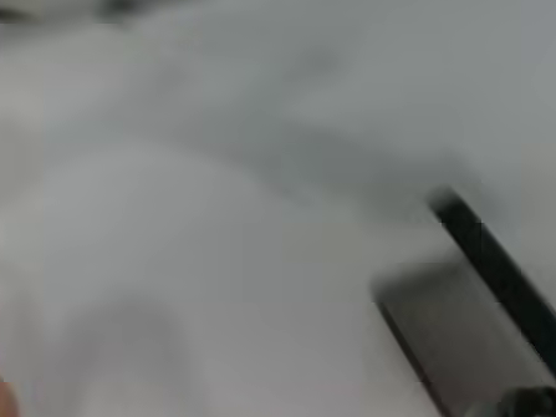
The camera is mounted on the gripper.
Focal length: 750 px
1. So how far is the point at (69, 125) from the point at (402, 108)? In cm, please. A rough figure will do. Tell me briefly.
The distance of the point at (69, 125) from the point at (402, 108) is about 31 centimetres.
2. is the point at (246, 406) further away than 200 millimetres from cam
yes
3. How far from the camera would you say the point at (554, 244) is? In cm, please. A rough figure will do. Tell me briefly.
The point at (554, 244) sits 51 centimetres from the camera.
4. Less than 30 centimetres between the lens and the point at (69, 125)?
no
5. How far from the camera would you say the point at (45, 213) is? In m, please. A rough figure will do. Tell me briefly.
Looking through the camera, the point at (45, 213) is about 0.61 metres away.
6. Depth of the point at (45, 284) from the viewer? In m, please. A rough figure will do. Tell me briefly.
The point at (45, 284) appears at a camera distance of 0.55 metres.
